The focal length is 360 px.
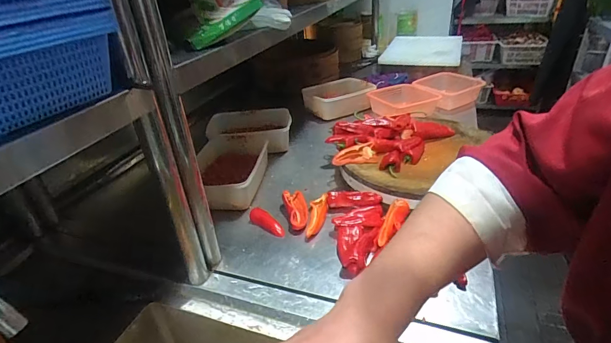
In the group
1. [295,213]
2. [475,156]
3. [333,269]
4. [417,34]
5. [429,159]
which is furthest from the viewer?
[417,34]

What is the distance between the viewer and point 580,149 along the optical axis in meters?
0.26

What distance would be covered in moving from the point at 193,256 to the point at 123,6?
0.42 metres

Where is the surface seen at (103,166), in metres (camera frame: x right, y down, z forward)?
(-0.609, -0.016, 1.085)

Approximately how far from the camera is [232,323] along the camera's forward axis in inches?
24.46

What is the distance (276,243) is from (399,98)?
89.3 cm

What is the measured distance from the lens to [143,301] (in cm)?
66.7

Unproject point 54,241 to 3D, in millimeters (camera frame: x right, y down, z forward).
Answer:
(-596, 166, 853)

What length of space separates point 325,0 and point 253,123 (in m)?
0.46

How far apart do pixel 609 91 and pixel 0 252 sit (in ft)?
3.61

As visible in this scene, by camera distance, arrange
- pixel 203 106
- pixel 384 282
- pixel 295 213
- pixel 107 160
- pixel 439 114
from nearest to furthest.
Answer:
pixel 384 282 → pixel 295 213 → pixel 107 160 → pixel 439 114 → pixel 203 106

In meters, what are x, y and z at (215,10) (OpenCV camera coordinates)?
(-0.176, -0.313, 0.700)

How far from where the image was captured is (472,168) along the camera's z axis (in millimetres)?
318

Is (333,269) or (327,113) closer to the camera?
(333,269)

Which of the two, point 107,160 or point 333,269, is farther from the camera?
point 107,160

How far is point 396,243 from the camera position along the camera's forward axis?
0.972ft

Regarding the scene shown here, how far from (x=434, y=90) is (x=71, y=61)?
1.31 meters

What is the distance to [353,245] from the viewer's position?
697 millimetres

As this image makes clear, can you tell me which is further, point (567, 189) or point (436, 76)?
point (436, 76)

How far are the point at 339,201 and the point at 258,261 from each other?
237mm

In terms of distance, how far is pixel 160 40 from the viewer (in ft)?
1.77

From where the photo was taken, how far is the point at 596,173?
262 mm

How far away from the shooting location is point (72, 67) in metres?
0.39
